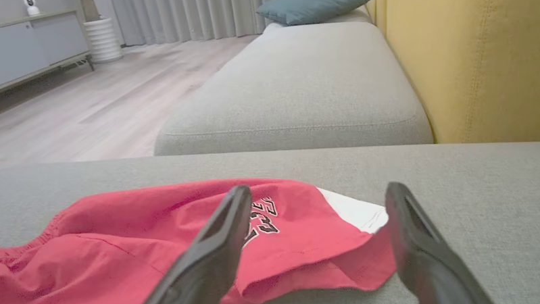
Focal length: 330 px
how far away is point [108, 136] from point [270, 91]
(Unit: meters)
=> 1.189 meters or so.
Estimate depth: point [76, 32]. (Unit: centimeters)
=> Approximately 290.2 centimeters.
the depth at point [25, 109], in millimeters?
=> The depth is 2286 millimeters.
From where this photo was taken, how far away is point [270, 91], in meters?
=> Roughly 0.723 meters.
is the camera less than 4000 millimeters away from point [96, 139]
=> Yes.
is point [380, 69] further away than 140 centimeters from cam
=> No.
